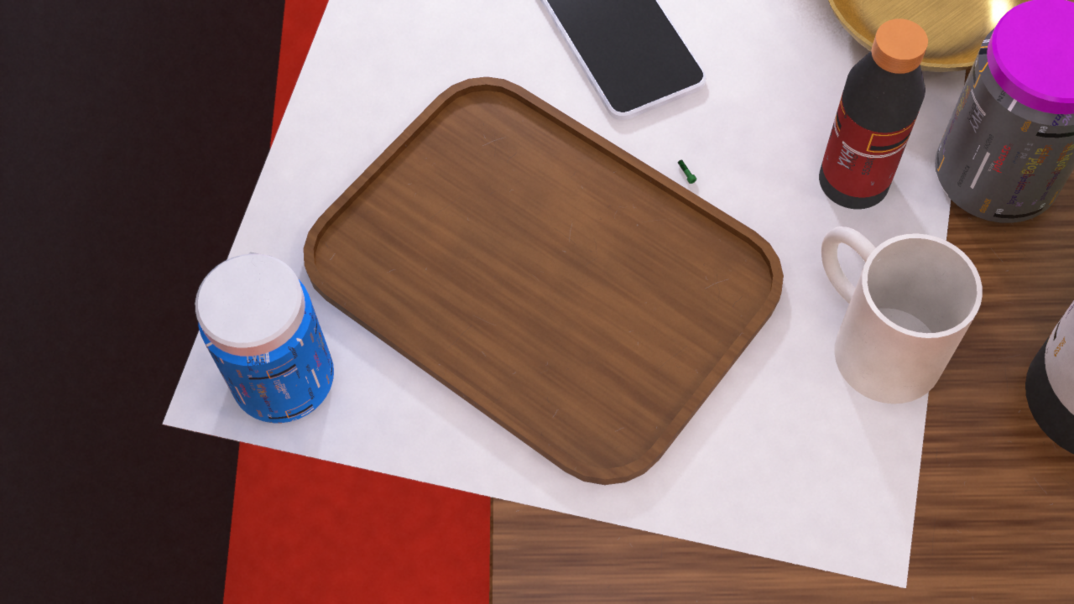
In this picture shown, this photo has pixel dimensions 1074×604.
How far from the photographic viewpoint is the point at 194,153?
4.919ft

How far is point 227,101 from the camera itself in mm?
1656

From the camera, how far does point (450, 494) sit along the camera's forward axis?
65.11 inches

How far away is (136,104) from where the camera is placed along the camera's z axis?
1.29 meters

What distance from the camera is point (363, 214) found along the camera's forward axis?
917mm

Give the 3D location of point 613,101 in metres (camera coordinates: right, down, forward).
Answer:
(0.054, -0.140, 0.949)

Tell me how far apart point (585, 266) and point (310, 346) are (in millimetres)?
199

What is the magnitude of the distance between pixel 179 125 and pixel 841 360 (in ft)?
2.79

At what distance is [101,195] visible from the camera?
3.917ft

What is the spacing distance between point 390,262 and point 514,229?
0.09 metres

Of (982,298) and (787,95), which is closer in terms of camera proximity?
(982,298)

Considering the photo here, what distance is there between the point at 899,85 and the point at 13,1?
640mm

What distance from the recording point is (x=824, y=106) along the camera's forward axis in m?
0.95

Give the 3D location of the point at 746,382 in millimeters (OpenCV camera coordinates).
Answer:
(132, 51, 856)

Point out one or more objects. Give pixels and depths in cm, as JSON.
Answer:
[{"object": "bottle", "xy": [875, 117], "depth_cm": 82.3}, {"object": "jar", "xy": [264, 337], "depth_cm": 75.5}]

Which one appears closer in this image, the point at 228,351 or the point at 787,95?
the point at 228,351

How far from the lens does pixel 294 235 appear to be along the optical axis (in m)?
0.91

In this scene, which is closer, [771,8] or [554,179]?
[554,179]
